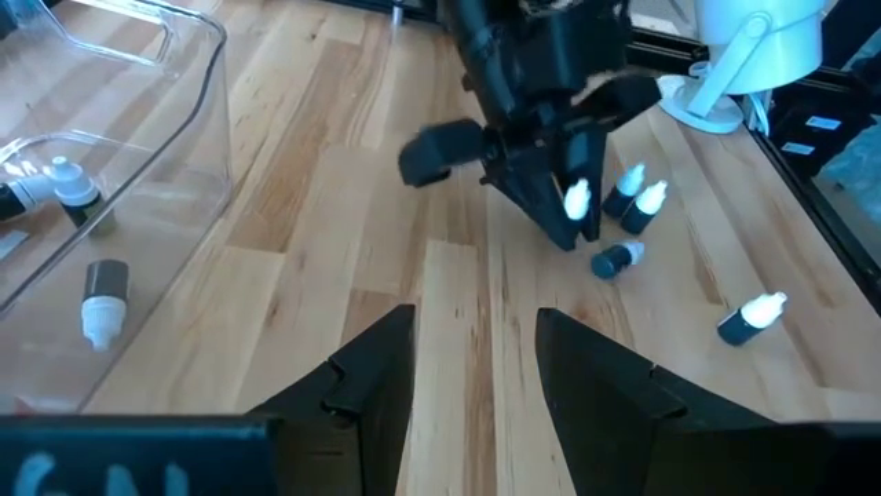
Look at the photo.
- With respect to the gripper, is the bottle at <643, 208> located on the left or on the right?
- right
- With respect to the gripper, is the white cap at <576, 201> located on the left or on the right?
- right
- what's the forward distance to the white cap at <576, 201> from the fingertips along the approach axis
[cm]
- 19.3 centimeters
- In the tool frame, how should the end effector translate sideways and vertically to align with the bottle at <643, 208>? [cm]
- 14.2 centimeters right, 3.0 centimeters down
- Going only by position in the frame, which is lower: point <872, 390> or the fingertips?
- point <872, 390>
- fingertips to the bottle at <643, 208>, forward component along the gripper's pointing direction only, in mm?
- 235 millimeters
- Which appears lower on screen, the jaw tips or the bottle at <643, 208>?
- the jaw tips
